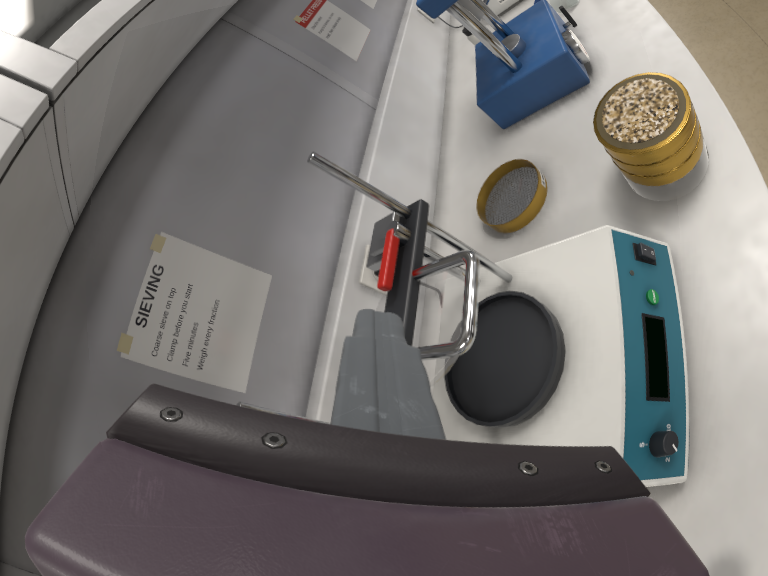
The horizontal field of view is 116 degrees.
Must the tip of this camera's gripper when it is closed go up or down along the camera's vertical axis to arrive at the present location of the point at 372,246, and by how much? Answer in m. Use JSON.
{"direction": "up", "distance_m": 0.068}

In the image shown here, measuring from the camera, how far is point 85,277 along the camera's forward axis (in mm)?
446

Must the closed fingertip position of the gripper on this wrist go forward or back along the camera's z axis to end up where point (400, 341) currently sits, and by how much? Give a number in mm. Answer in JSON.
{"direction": "back", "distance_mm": 36}

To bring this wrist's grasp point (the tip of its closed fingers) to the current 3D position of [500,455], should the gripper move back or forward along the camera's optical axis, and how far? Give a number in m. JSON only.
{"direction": "back", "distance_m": 0.113}

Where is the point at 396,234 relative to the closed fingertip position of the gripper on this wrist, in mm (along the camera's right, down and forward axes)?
(16, -75, 186)

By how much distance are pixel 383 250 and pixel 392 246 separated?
0.011 meters

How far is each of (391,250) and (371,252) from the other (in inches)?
2.23

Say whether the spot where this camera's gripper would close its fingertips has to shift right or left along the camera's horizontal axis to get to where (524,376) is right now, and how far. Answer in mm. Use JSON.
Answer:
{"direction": "right", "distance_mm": 165}

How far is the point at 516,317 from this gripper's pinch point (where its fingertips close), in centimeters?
31.2

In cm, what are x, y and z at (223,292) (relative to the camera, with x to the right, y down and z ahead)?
(-26.4, 0.7, 58.7)

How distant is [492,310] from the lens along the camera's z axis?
1.585ft

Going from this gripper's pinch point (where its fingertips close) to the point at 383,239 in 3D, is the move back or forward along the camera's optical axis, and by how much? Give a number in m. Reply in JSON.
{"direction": "forward", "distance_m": 0.221}

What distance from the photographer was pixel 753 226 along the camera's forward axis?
31.3cm

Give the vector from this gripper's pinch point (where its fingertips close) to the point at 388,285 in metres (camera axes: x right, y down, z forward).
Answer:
(0.008, -0.025, 0.167)

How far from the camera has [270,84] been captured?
73.5 centimetres

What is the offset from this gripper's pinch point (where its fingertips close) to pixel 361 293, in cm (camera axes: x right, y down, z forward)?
(-3.8, -1.2, 51.7)

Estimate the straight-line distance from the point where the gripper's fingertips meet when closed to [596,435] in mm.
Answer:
289

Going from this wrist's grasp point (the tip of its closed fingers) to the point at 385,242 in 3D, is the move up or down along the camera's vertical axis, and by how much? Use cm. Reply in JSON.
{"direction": "up", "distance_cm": 6.7}

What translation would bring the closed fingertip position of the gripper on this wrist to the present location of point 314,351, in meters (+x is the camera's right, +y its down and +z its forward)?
(-0.121, 0.092, 0.485)

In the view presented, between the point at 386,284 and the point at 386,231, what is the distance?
0.210ft
